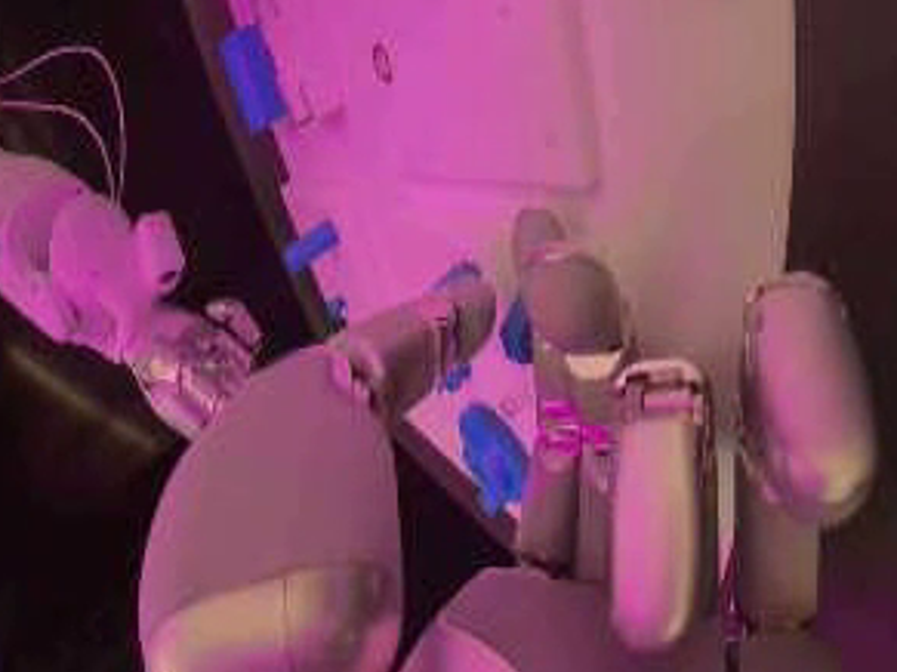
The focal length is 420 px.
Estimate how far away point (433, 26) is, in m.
0.115
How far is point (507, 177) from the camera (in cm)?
12.7
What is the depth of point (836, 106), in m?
0.061
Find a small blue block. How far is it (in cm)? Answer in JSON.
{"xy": [248, 57], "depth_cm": 22.4}
